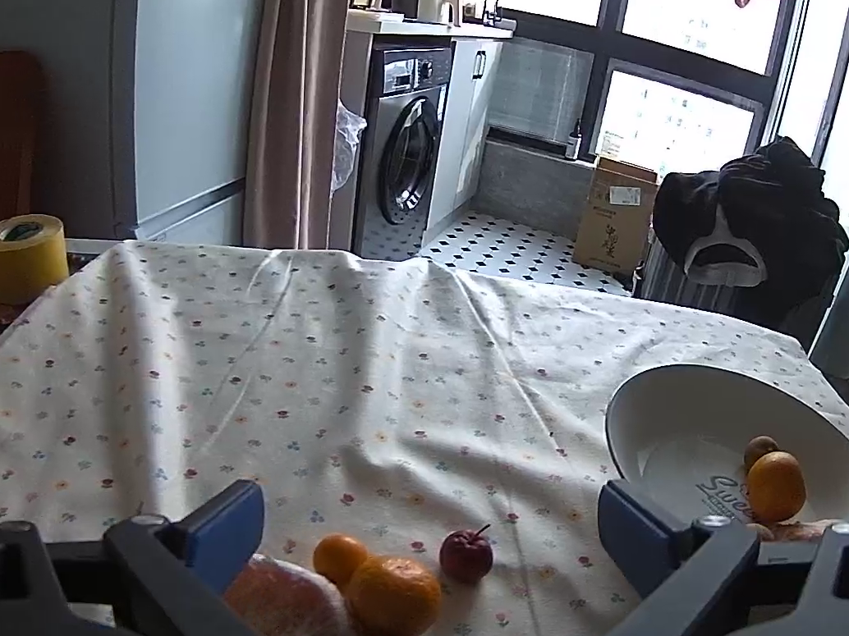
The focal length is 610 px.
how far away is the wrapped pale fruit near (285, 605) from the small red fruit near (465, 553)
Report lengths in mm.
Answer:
87 mm.
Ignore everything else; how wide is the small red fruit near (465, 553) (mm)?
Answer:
26 mm.
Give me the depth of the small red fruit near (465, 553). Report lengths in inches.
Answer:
10.7 in.
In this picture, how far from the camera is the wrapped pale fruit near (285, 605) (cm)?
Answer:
23.1 cm.
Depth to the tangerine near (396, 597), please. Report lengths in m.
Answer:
0.230 m.
